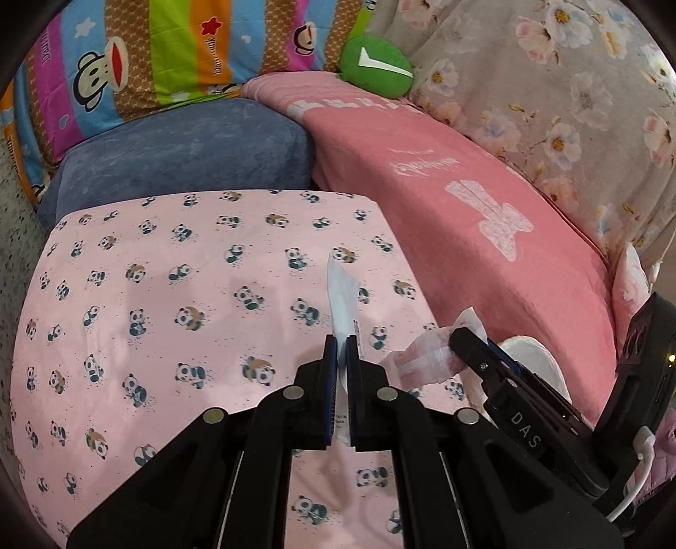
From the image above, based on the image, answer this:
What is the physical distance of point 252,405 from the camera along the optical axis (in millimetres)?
227

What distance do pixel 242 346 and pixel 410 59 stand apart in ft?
4.38

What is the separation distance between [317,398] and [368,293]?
0.27 metres

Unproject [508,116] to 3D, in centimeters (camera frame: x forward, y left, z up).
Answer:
(71.3, -63.7, 62.1)

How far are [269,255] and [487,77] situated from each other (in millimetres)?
1049

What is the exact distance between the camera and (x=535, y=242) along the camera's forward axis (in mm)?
521

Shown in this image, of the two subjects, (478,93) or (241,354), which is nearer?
(241,354)

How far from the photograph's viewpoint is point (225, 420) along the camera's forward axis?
2.45 inches

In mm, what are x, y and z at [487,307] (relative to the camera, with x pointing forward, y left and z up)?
(455, -282, -61)

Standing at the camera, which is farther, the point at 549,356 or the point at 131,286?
the point at 549,356

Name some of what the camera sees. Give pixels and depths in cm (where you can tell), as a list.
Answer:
- flat white hotel sachet [343,291]
- pink blanket [464,202]: 49.5 cm
- panda-print cloth [168,317]: 25.0 cm
- striped monkey-print pillow [148,55]
- blue cushion [182,152]: 45.7 cm
- floral quilt [570,105]

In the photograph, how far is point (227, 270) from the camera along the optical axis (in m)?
0.31

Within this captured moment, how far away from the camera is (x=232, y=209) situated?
375mm

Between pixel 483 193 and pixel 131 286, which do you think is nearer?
pixel 131 286

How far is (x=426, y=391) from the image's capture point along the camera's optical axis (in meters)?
0.28

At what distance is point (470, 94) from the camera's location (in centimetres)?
77.8

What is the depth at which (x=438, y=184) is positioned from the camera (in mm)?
511

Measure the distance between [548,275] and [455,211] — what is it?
27.5cm
